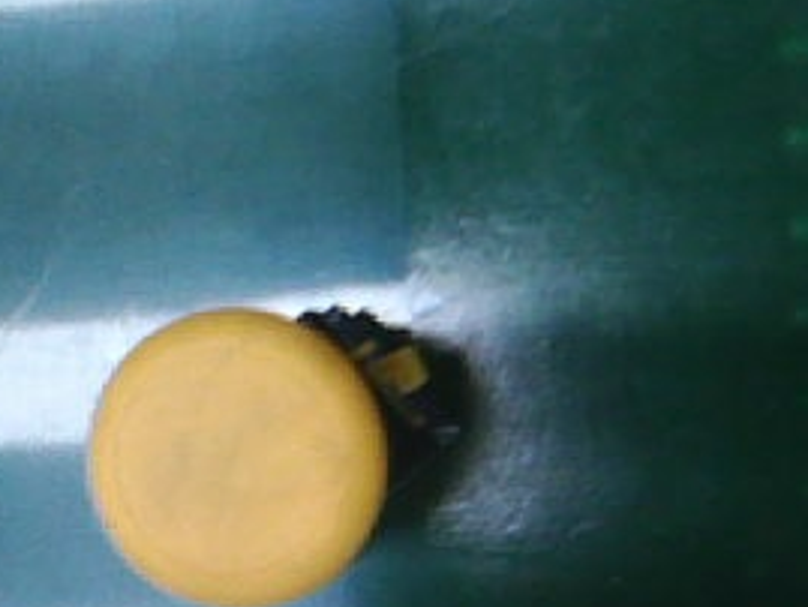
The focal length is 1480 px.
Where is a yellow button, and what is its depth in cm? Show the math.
Location: (238, 452)
Endpoints: (91, 459), (385, 459)
Apparent span = 385 − 91 = 294 px
Real span ≈ 3.7 cm
Depth = focal length × real span ÷ apparent span = 1480 × 3.7 ÷ 294 = 18.6 cm
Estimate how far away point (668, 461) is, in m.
0.24
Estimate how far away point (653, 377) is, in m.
0.24
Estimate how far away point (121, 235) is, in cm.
25.6
